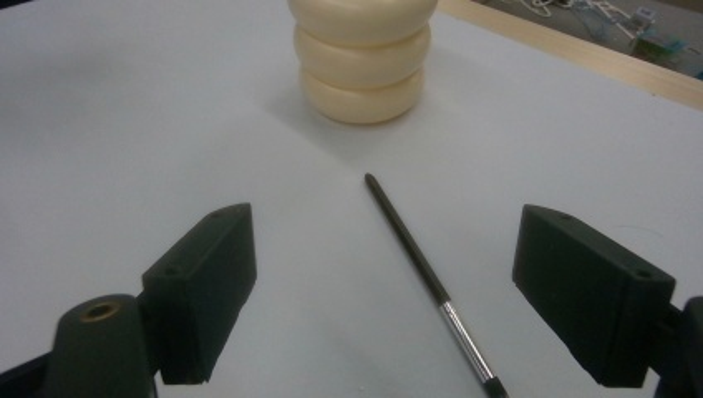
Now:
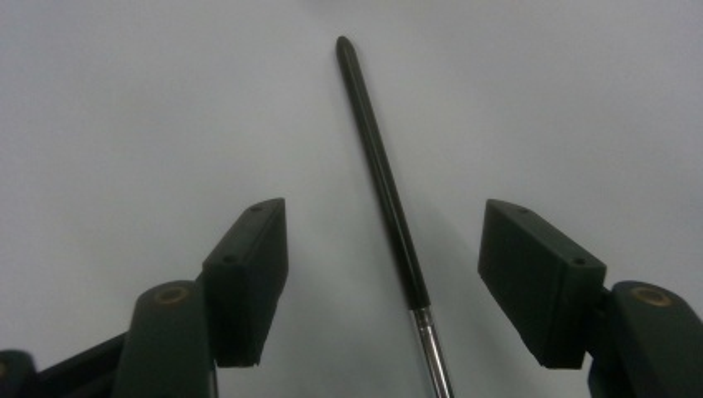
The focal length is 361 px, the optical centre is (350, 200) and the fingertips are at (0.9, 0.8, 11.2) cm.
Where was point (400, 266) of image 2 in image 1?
[415, 265]
